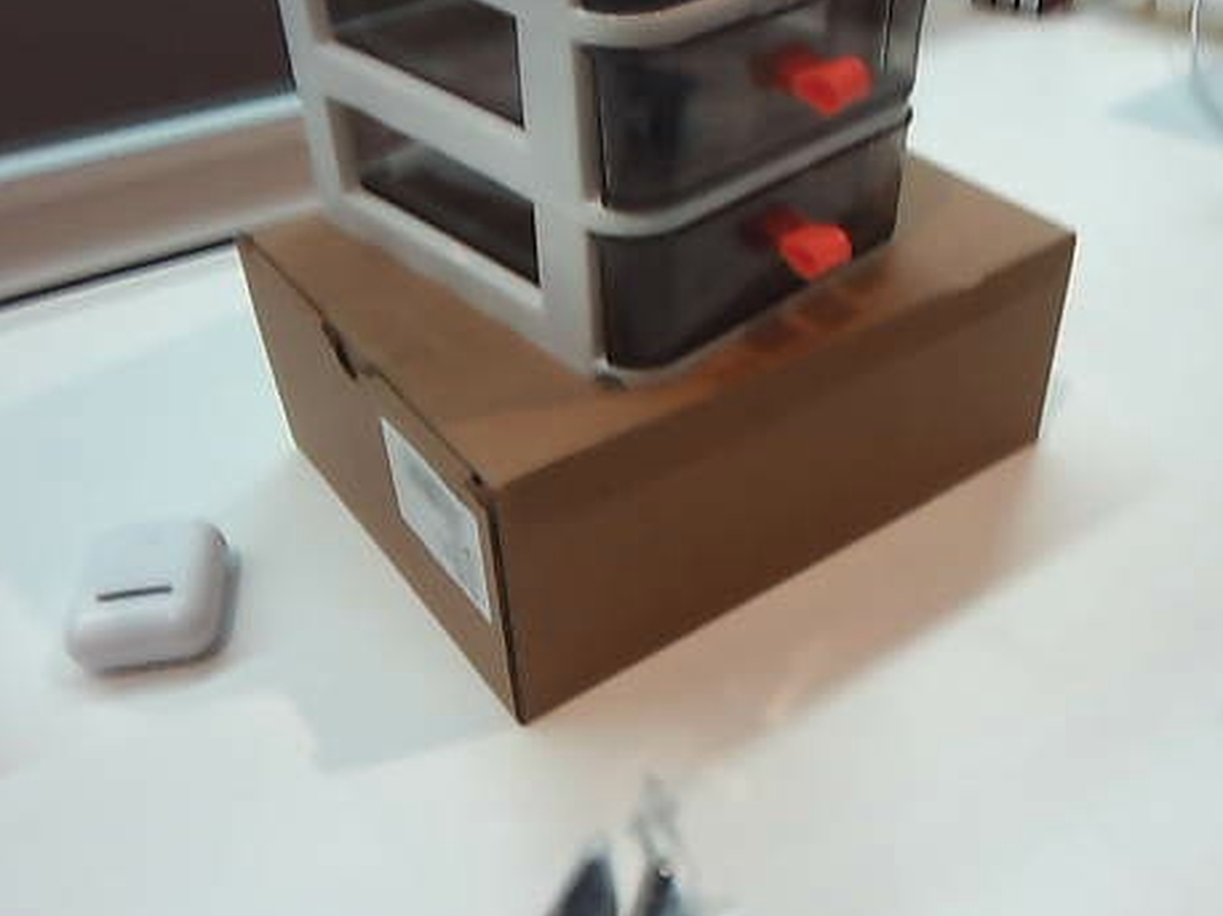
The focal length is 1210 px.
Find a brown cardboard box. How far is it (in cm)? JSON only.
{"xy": [572, 522], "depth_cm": 33.8}
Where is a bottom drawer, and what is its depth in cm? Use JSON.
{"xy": [674, 289], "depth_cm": 34.2}
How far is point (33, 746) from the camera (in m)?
0.355
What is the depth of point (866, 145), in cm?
38.6
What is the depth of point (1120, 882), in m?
0.325
